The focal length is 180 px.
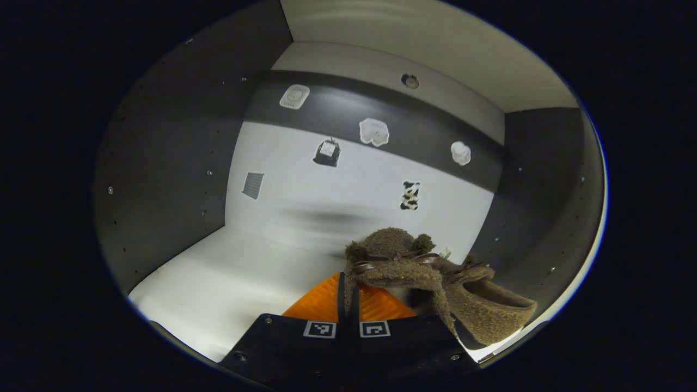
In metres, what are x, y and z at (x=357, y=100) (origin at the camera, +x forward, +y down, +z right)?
(0.219, -0.167, 0.014)

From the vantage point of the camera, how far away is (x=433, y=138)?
24.1 cm

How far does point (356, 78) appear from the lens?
0.21 meters

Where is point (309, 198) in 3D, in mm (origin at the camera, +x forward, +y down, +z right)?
(256, -1, -58)

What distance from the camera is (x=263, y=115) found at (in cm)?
21.4

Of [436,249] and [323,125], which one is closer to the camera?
[323,125]

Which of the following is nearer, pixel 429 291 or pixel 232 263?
pixel 429 291

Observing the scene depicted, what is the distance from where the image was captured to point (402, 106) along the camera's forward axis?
225mm

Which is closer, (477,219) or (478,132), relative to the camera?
(478,132)

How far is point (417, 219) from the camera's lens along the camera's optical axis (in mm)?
277

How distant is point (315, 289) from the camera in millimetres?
106

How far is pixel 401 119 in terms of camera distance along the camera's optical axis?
0.756 ft

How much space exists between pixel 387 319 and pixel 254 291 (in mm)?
154

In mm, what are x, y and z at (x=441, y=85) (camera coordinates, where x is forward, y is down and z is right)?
(214, -235, 168)

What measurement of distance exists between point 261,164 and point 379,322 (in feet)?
0.85

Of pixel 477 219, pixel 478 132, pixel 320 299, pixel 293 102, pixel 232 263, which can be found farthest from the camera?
pixel 477 219

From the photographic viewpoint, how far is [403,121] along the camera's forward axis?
0.759 ft

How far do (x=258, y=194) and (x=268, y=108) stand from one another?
0.15m

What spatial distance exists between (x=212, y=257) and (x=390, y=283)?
0.22 m

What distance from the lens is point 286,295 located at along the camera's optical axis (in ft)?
0.53

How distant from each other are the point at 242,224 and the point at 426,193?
1.041 ft

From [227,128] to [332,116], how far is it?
156 mm

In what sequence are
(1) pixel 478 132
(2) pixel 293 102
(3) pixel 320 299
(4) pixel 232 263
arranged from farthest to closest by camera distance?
1. (1) pixel 478 132
2. (2) pixel 293 102
3. (4) pixel 232 263
4. (3) pixel 320 299
